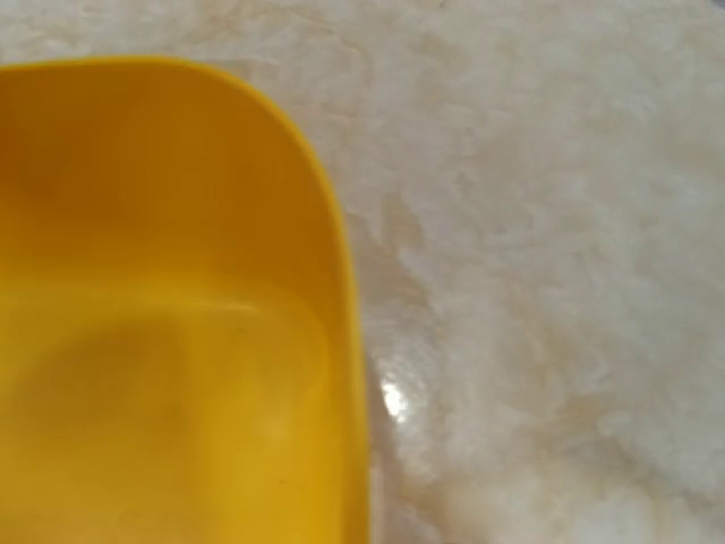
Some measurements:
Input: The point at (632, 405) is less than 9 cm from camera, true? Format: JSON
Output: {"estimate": false}
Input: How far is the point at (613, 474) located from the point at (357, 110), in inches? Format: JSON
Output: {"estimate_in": 6.9}
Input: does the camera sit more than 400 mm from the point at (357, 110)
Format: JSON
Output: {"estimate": false}
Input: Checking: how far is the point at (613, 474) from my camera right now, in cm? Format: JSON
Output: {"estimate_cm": 18.5}
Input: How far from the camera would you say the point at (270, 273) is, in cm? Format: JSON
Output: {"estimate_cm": 20.2}
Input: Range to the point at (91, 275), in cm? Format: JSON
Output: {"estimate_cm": 21.5}
